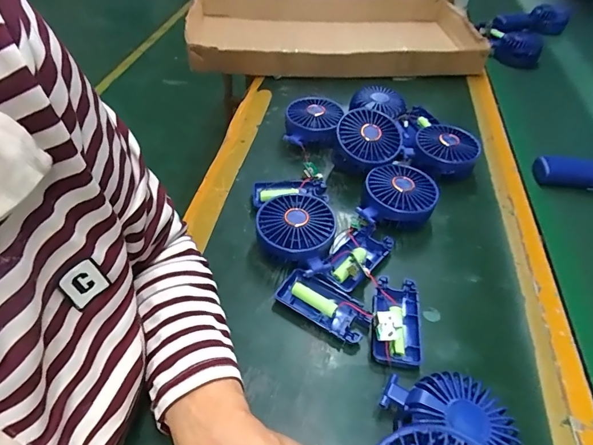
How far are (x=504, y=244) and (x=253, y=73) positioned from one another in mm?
503

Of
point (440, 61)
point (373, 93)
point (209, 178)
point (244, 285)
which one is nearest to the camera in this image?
point (244, 285)

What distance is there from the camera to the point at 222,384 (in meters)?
0.27

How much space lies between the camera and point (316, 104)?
24.02 inches

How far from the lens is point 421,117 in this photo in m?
0.64

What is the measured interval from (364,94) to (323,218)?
278mm

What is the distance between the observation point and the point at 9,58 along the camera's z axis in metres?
0.17

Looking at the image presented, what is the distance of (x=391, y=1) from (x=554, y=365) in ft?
2.85

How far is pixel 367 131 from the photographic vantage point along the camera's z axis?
1.687 feet

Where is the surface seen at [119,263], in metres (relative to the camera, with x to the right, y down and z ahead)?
(-0.112, 0.026, 0.252)

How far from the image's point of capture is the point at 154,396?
295mm

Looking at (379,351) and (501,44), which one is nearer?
(379,351)

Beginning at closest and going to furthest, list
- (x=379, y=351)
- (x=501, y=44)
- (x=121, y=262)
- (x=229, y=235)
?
(x=121, y=262)
(x=379, y=351)
(x=229, y=235)
(x=501, y=44)

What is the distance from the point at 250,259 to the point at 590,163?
0.50 meters

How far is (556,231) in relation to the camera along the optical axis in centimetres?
57.2

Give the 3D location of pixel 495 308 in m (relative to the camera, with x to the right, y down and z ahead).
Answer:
(0.206, 0.089, 0.414)

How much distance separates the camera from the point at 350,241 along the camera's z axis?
459mm

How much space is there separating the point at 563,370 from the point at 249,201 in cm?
37.5

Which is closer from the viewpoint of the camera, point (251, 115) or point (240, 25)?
point (251, 115)

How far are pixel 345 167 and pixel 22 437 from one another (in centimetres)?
45.0

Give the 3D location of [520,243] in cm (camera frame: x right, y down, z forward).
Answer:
(27.2, 2.5, 48.5)

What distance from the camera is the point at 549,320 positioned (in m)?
0.41
